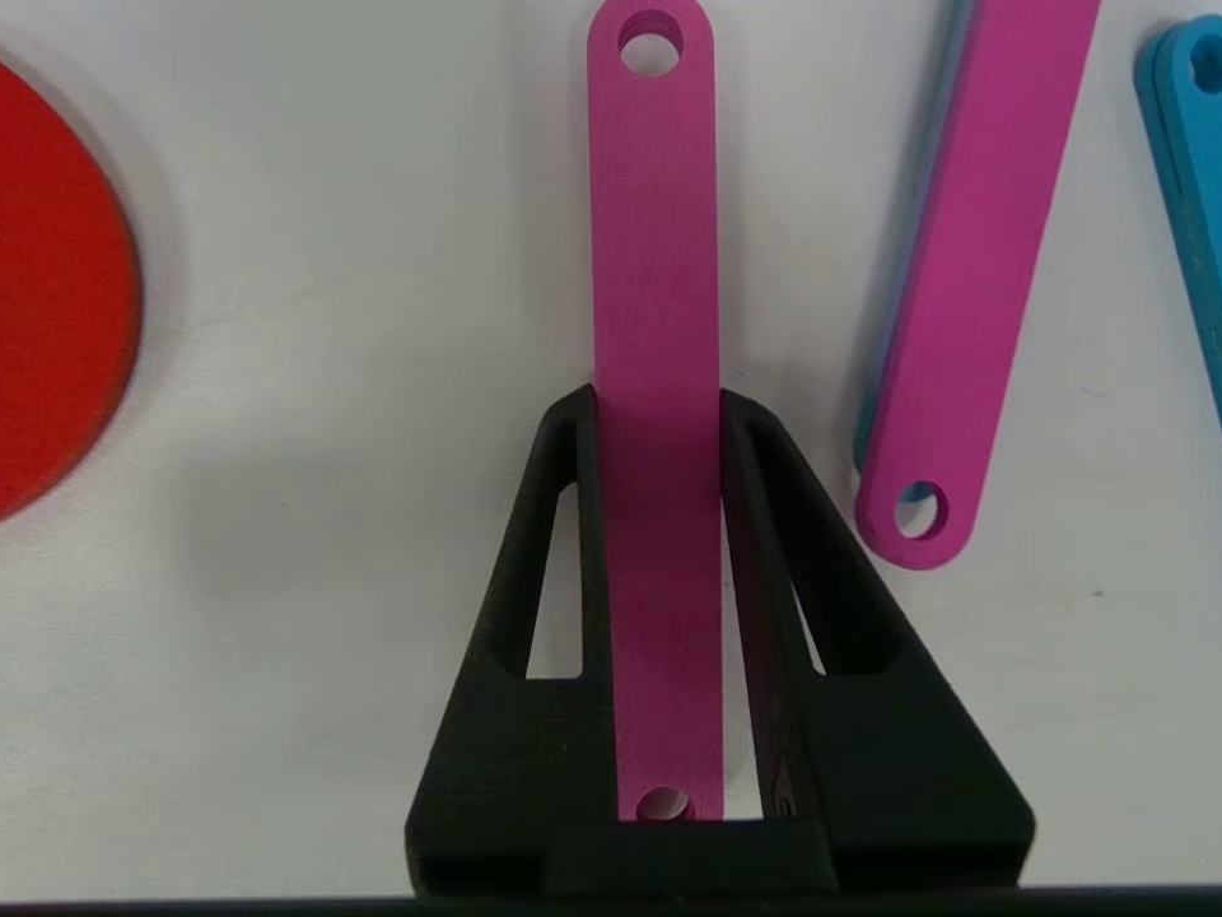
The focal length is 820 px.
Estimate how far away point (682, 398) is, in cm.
11.3
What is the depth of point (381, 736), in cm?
12.2
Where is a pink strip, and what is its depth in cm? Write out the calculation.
Location: (653, 255)
Edges: (598, 409), (718, 407)
Size in pixels = √((718 - 598)² + (409 - 407)²) = 120 px
True size ≈ 1.6 cm
Distance = focal length · true size / size in pixels = 820 · 1.6 / 120 = 10.9 cm
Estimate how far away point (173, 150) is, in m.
0.113
